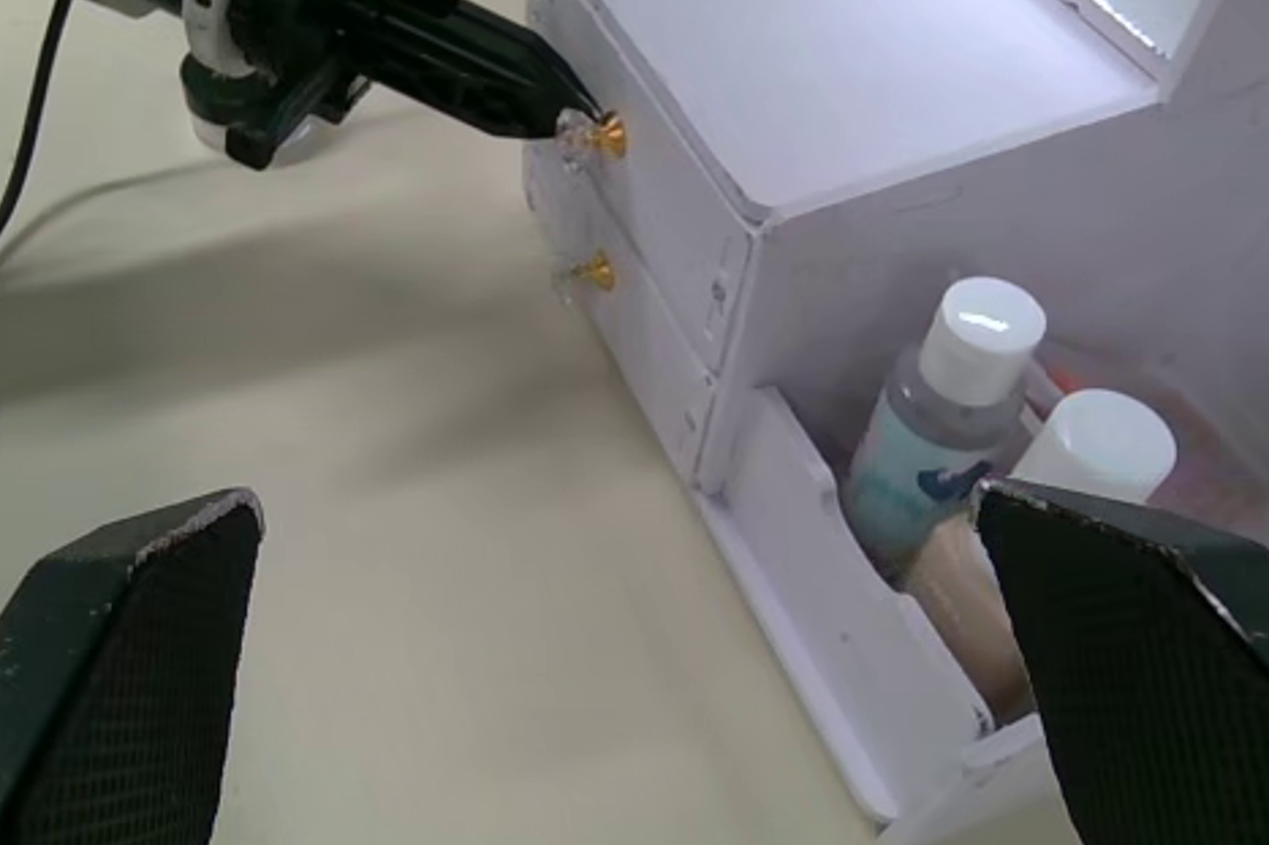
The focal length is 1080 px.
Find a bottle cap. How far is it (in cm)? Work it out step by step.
Pixel: (987, 335)
Edge pixels: (952, 400), (1010, 284)
Size in pixels = √((1010 − 952)² + (400 − 284)²) = 130 px
Physical size ≈ 2.8 cm
Distance from the camera = focal length × physical size ÷ size in pixels = 1080 × 2.8 ÷ 130 = 23.3 cm
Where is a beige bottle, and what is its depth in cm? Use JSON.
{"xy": [1107, 446], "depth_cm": 20.9}
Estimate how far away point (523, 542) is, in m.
0.33
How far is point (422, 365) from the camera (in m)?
0.37
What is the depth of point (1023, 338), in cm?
23.0
